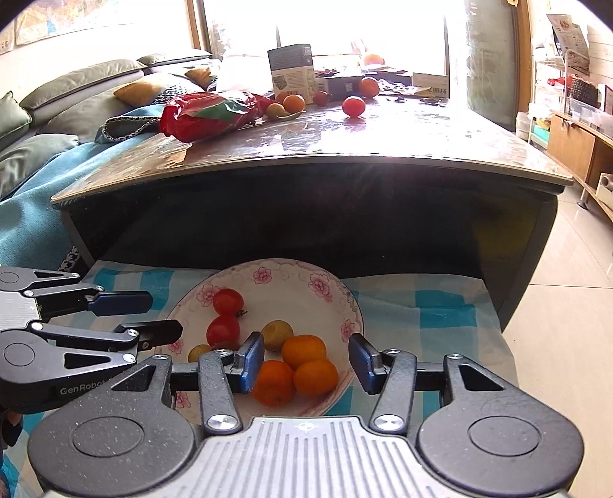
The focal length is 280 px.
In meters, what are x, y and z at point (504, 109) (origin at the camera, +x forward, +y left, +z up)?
(1.696, -1.682, 1.373)

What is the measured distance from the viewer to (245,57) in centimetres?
62.3

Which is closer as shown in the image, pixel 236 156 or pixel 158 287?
pixel 236 156

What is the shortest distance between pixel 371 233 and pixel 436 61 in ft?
7.870

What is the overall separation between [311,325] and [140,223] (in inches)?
8.99

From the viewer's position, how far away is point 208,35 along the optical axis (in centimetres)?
182.0

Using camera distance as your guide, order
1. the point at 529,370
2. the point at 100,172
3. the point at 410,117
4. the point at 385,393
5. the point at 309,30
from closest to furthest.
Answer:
1. the point at 385,393
2. the point at 410,117
3. the point at 100,172
4. the point at 529,370
5. the point at 309,30

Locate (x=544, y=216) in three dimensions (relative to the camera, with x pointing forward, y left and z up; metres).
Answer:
(0.180, -0.207, 0.047)

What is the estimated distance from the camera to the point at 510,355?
19.3 centimetres

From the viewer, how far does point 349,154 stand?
0.183 m

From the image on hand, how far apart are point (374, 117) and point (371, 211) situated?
157 mm

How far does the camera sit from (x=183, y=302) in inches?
10.00

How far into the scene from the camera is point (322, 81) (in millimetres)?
440

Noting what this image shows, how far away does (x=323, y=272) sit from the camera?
0.829 feet

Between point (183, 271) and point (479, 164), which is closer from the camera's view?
point (479, 164)

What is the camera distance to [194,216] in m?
0.265

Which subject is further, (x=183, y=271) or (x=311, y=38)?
(x=311, y=38)

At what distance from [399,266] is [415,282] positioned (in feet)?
0.075

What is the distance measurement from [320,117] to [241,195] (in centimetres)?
17.2

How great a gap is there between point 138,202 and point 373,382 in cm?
29.0

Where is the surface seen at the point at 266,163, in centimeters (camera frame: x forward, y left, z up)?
(20.1, 3.0, 8.0)

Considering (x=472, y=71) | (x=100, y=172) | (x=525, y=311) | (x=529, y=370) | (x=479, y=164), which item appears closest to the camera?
(x=479, y=164)

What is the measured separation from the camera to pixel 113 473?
0.033 m
